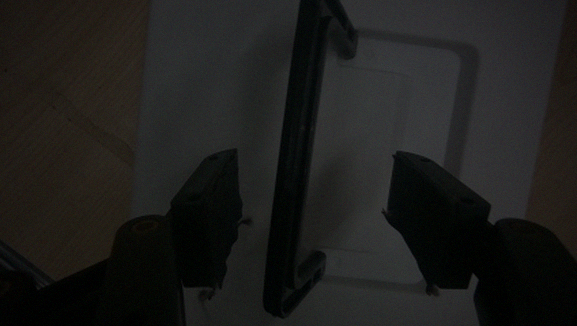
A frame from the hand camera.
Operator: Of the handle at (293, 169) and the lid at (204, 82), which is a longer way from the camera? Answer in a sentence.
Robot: Depth comparison of the handle at (293, 169) and the lid at (204, 82): the farther is the lid.
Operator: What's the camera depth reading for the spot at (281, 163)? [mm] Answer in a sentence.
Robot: The picture puts the spot at (281, 163) at a depth of 87 millimetres.
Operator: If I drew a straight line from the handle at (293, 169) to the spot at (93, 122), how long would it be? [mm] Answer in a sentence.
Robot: A straight line from the handle at (293, 169) to the spot at (93, 122) would be 129 millimetres long.
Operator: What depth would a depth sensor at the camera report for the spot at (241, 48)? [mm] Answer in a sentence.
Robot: From the lens, the spot at (241, 48) is about 147 millimetres away.
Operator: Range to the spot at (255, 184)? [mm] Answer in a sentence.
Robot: Measured from the camera, the spot at (255, 184) is 146 millimetres away.
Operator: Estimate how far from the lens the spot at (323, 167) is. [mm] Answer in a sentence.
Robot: The scene depth at the spot at (323, 167) is 144 millimetres.
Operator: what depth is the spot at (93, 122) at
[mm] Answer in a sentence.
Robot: Relative to the camera, the spot at (93, 122) sits at a depth of 157 millimetres.
